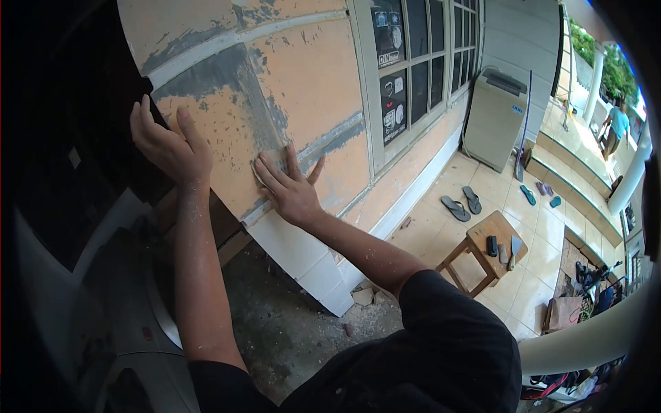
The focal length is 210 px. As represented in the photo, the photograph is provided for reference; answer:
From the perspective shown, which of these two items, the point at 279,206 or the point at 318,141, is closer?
the point at 279,206

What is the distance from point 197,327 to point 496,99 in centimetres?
219.0

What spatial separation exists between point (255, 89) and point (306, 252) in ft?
1.610

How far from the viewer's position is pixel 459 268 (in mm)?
1111

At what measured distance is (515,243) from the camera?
2.507ft

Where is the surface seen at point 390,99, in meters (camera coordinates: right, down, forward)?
(0.204, -0.411, 0.717)

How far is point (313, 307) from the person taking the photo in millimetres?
1474

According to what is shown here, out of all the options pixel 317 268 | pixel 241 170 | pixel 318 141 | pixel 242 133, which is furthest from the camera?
pixel 317 268

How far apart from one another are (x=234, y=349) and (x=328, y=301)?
2.716 ft

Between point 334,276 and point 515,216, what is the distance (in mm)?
1681

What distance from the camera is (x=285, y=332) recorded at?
1.358 metres

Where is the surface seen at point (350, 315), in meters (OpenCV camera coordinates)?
(0.098, 0.803, 1.410)

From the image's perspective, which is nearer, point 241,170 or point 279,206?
point 241,170

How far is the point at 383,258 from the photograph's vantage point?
405 mm

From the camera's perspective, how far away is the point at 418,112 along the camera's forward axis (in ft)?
2.961

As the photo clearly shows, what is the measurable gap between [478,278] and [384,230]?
78.2 centimetres

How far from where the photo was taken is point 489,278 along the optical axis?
776 mm

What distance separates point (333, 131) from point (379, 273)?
1.327 feet

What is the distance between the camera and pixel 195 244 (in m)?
0.243

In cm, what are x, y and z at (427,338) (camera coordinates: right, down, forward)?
(11.9, 17.3, 22.0)

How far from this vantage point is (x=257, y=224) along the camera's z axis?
445 millimetres

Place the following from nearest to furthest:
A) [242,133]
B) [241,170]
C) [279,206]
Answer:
[242,133] → [241,170] → [279,206]

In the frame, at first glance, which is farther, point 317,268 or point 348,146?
point 317,268
